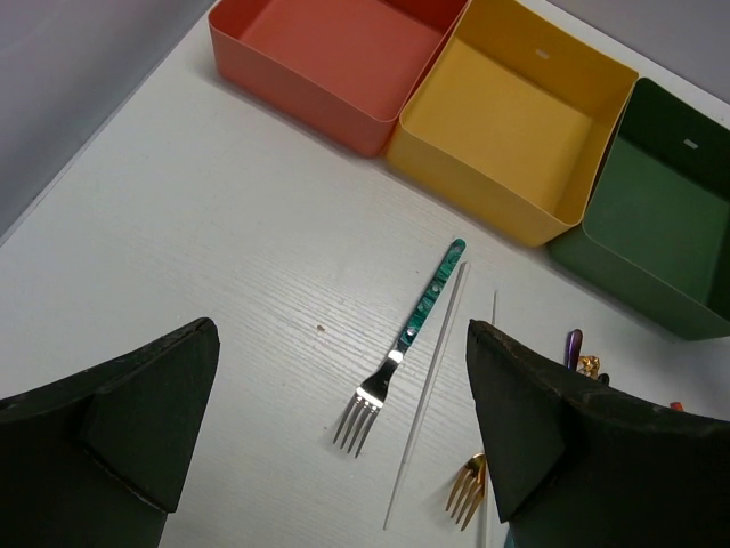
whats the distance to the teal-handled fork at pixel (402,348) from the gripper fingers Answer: 234 millimetres.
